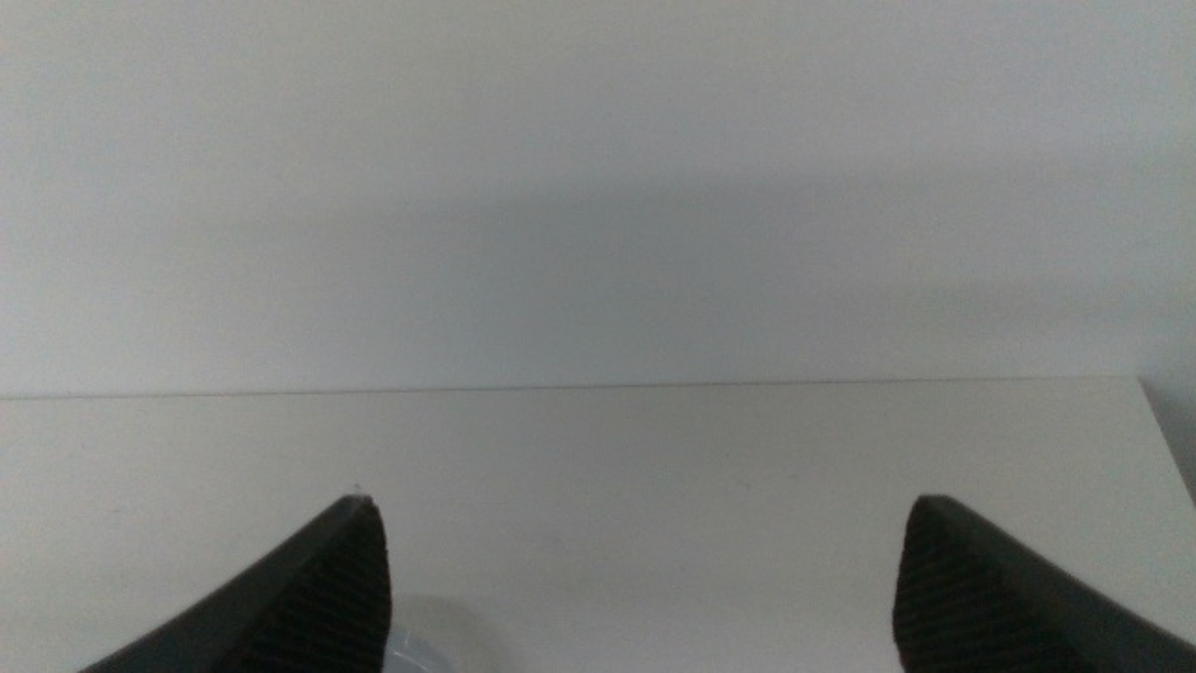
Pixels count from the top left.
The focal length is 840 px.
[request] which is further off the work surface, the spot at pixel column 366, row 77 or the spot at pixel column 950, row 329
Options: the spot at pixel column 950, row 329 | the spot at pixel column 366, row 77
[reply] the spot at pixel column 366, row 77
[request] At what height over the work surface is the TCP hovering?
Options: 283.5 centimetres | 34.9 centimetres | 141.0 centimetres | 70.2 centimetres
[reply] 34.9 centimetres
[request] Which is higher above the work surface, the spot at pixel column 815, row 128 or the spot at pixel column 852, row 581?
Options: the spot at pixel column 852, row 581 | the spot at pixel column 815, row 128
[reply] the spot at pixel column 815, row 128
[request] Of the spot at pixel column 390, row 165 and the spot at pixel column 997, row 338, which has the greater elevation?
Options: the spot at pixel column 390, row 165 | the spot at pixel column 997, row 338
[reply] the spot at pixel column 390, row 165
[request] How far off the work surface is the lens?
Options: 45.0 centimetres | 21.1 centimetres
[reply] 45.0 centimetres
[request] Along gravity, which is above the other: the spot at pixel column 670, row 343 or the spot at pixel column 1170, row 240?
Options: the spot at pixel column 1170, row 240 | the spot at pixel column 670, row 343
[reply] the spot at pixel column 1170, row 240
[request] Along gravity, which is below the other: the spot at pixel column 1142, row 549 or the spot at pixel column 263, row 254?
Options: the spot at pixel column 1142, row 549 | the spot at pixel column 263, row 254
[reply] the spot at pixel column 1142, row 549
